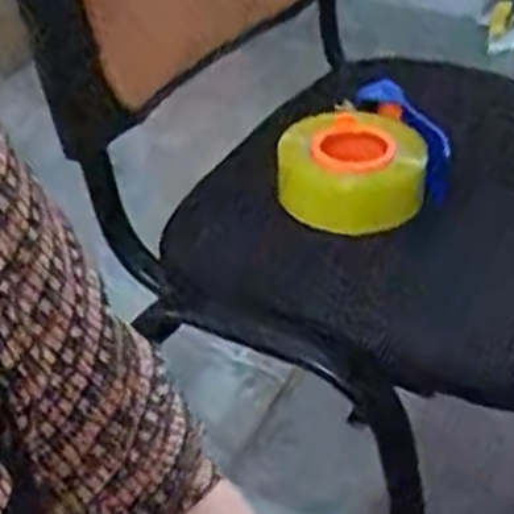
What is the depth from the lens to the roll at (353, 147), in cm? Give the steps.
Edges: (276, 156), (451, 156)
Real size across the view ~ 16.2 cm
Size in pixels = 451 - 276 = 175 px
Focal length ~ 960 px
Distance from the camera = focal length * real size / size in pixels = 960 * 16.2 / 175 = 88.9 cm
